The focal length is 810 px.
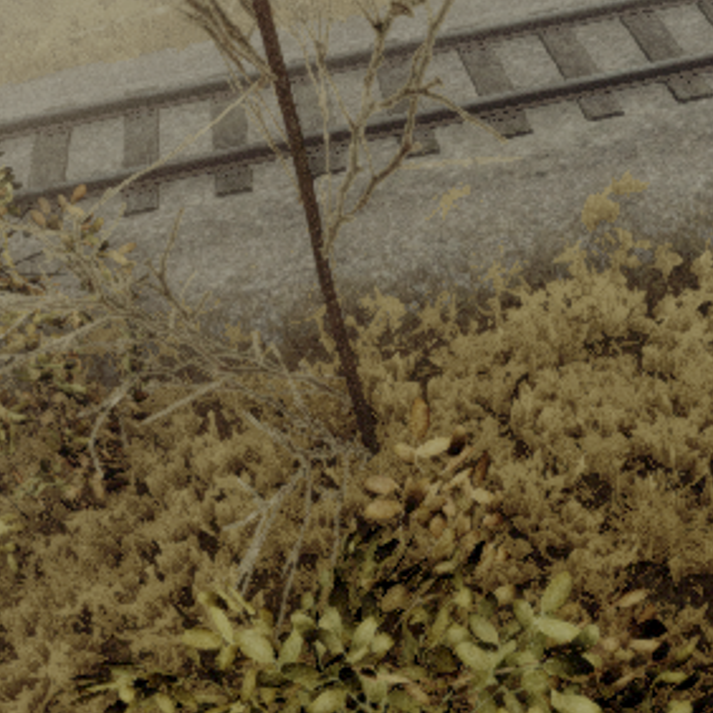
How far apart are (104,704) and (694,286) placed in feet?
21.5

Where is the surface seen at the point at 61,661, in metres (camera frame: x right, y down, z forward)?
(-2.21, 2.33, 6.11)

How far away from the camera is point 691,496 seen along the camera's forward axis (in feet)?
21.0

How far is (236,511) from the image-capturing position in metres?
6.85

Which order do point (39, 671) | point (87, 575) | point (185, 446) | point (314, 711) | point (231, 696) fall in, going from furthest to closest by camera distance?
point (185, 446), point (87, 575), point (39, 671), point (231, 696), point (314, 711)

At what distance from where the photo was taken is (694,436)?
20.9 feet

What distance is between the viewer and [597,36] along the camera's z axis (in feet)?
33.7

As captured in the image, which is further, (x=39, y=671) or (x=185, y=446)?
(x=185, y=446)

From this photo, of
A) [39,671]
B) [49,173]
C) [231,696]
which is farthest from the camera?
[49,173]

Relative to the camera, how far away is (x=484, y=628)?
2.68m

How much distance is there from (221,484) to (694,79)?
688cm

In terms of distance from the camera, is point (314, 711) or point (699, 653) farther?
point (699, 653)

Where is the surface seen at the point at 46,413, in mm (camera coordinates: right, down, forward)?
(-2435, 501, 6706)

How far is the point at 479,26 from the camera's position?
34.0 feet

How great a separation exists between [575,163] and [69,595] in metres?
6.53

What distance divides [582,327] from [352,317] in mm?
2203

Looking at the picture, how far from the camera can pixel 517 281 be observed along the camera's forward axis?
818 centimetres

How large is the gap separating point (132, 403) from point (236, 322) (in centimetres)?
208

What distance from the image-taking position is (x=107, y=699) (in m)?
6.02

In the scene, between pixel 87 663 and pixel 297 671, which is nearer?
pixel 297 671

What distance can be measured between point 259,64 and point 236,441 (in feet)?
12.0

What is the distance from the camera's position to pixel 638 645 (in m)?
3.64

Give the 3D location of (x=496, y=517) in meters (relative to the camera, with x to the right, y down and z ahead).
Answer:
(0.64, 0.73, 3.54)
